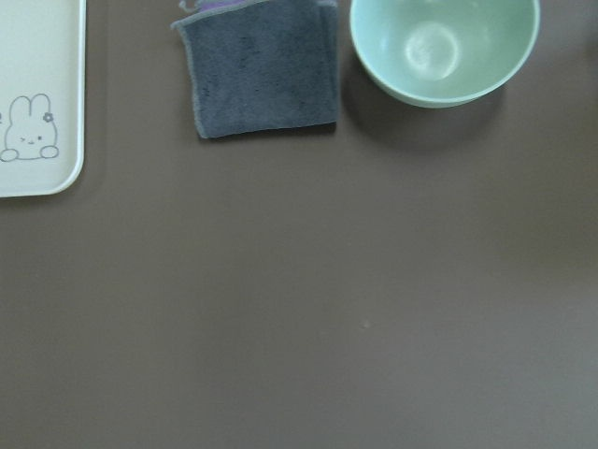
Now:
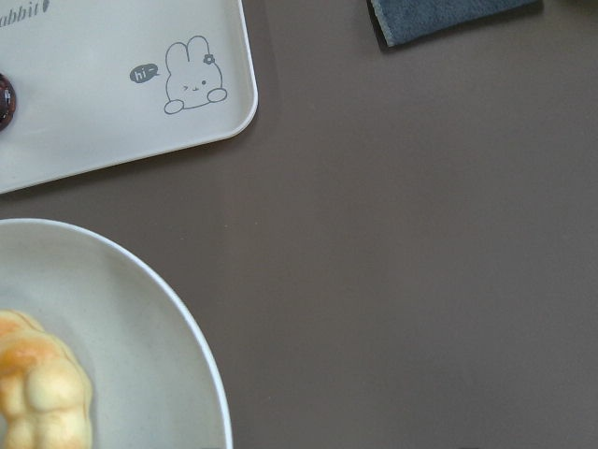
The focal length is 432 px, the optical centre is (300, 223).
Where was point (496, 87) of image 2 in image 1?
[286, 191]
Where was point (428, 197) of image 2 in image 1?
[214, 279]
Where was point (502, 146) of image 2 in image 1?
[282, 244]
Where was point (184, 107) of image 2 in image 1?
[18, 157]
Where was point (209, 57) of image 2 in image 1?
[49, 116]
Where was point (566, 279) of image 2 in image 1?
[315, 371]
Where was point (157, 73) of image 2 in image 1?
[0, 121]
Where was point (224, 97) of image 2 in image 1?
[55, 155]
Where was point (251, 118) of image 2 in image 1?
[73, 180]
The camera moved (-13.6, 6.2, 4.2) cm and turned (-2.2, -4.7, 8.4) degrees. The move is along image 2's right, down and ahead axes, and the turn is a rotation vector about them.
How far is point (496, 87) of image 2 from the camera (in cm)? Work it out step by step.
In image 1: (286, 191)
Lens distortion: small
With the camera's turn undone = (286, 191) rotated by (2.2, 4.7, -8.4) degrees = (316, 174)
Disparity in x = 316 - 496 = -180 px
Pixels from centre = 316 - 300 = 16 px
Depth = (focal length * move right - pixels from centre * move ahead) / disparity = (432 * (-13.6) - 16 * 4.2) / (-180) = (-5875.2 - 67.2) / (-180) = -5942.4 / (-180) = 33.0 cm
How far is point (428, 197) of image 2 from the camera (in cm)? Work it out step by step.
In image 1: (214, 279)
Lens distortion: small
With the camera's turn undone = (214, 279) rotated by (2.2, 4.7, -8.4) degrees = (258, 271)
Disparity in x = 258 - 428 = -170 px
Pixels from centre = 258 - 300 = -42 px
Depth = (focal length * move right - pixels from centre * move ahead) / disparity = (432 * (-13.6) - (-42) * 4.2) / (-170) = (-5875.2 - (-176.4)) / (-170) = -5698.8 / (-170) = 33.5 cm
